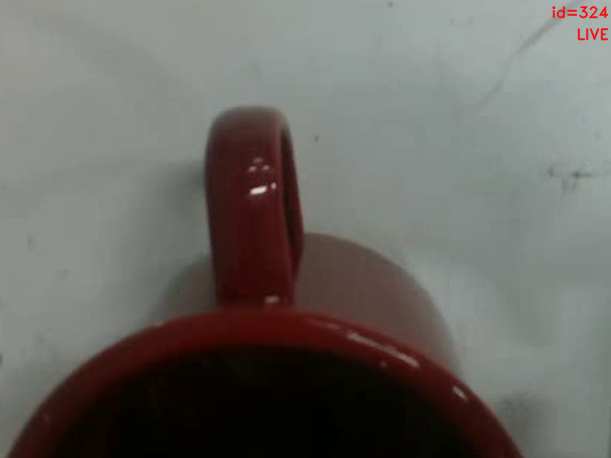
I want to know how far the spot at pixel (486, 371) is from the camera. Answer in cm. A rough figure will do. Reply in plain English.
I'd estimate 24 centimeters.
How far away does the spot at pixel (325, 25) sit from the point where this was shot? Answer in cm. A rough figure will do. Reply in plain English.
It's about 22 centimeters away.
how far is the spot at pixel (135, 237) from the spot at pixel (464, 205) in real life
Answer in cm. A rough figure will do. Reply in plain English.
Estimated: 9 centimeters.
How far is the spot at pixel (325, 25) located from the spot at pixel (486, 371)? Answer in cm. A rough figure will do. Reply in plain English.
Around 10 centimeters.
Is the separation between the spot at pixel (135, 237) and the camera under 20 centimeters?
no
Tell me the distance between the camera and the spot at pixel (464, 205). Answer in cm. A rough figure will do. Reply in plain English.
Roughly 23 centimeters.
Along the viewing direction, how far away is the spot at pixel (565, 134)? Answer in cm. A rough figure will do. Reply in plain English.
About 23 centimeters from the camera.
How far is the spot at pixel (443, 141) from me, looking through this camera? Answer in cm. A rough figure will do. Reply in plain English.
23 centimeters or so.
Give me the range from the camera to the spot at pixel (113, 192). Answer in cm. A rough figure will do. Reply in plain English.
Maybe 24 centimeters.
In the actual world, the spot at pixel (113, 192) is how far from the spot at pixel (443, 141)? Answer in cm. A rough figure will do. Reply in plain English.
Looks like 9 centimeters.
